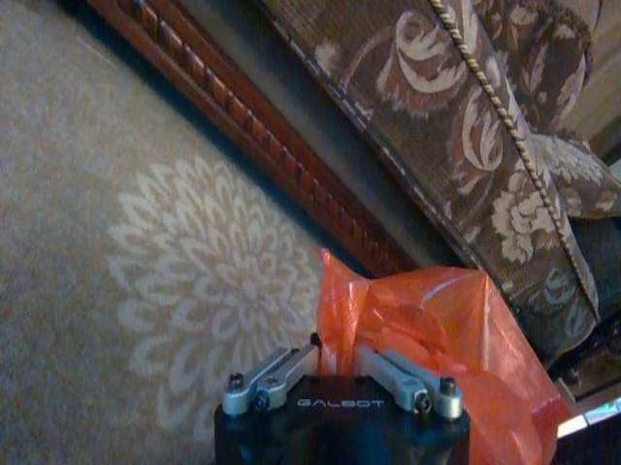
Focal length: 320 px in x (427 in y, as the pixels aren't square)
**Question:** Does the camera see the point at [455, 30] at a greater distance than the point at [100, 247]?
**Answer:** Yep.

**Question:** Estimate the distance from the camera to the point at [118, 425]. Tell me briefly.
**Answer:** The point at [118, 425] sits about 323 millimetres away.

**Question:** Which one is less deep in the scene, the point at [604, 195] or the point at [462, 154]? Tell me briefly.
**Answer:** It looks like the point at [462, 154] is nearer.

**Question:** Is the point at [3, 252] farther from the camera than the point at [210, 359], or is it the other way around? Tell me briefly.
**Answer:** The point at [210, 359], it's more distant.

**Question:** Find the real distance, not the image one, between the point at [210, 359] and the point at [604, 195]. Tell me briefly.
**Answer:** Roughly 1215 millimetres.

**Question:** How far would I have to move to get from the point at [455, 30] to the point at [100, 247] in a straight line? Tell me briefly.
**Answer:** Approximately 531 millimetres.

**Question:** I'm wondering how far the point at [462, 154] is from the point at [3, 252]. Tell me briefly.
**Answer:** Best guess: 620 millimetres.

